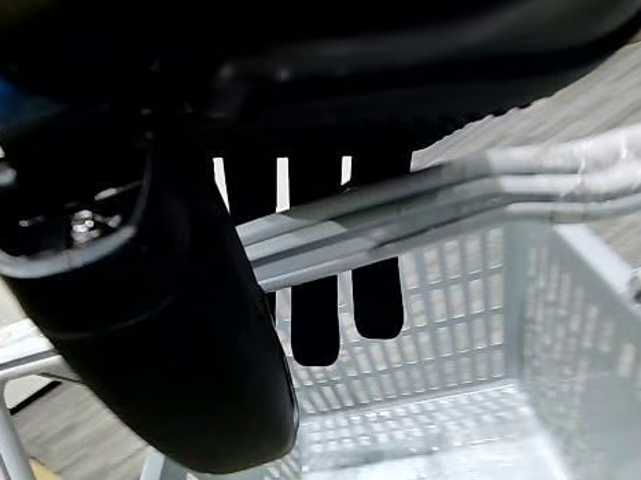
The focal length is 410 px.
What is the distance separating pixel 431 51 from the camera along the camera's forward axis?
0.056m

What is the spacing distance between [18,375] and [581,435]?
33.6cm

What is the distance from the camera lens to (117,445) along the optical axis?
1184 mm

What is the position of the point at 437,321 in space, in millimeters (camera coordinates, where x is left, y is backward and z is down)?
(-96, -350, 69)

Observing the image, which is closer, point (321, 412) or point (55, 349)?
point (55, 349)

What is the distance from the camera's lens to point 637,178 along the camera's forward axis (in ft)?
0.376

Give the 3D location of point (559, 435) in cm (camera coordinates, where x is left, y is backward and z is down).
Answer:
(-18.0, -32.0, 14.9)

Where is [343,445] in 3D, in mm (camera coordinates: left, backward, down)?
(-19, -333, 171)

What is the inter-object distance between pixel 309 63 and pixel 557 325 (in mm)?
289

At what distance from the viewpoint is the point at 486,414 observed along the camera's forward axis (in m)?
0.352

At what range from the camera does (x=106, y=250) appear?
52mm

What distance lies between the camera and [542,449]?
0.337 metres

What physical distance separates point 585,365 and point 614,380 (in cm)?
2.9

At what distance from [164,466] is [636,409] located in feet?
0.824

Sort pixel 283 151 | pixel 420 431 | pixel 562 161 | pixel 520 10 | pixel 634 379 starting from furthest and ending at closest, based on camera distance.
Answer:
pixel 420 431, pixel 634 379, pixel 562 161, pixel 283 151, pixel 520 10

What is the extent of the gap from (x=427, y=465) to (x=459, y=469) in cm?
2.2

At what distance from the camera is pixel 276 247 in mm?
99

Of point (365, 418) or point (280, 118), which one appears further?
point (365, 418)

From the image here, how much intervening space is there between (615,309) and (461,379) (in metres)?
0.179

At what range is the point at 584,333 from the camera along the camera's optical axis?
9.95 inches

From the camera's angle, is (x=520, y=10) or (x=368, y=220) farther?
(x=368, y=220)

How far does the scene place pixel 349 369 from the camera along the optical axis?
0.344 m

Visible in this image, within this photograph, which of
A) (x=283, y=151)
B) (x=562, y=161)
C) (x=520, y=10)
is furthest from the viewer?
(x=562, y=161)
